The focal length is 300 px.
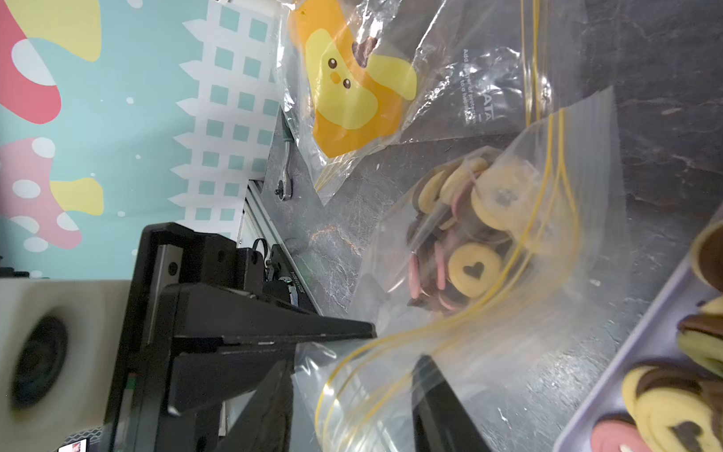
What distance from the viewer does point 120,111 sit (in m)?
0.481

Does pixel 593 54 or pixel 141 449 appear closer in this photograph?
pixel 141 449

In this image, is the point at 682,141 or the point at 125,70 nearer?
the point at 682,141

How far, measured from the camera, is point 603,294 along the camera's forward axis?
0.544 feet

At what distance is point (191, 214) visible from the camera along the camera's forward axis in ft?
2.095

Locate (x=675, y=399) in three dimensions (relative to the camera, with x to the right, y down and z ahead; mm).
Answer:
(119, 62, 122)

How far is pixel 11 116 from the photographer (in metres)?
0.411

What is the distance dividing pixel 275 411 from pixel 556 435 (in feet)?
0.592

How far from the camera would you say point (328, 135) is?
28.5cm

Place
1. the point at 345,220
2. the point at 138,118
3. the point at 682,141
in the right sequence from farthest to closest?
the point at 138,118 → the point at 345,220 → the point at 682,141

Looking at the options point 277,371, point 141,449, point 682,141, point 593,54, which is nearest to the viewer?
point 277,371

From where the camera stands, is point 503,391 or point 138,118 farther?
point 138,118

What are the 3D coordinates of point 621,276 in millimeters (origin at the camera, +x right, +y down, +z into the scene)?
(134, 24, 162)

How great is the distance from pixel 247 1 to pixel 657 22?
390mm

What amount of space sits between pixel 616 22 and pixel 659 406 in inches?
6.86

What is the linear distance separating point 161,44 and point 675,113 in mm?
624

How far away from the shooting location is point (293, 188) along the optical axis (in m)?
0.464

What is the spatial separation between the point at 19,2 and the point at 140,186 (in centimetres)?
28.1

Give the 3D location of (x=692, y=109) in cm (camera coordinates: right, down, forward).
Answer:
(15.3, -5.0, 14.3)

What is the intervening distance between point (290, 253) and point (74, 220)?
425 mm

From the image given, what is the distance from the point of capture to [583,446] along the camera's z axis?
163 mm

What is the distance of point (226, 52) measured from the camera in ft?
1.730

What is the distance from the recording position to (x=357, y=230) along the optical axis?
0.327 m
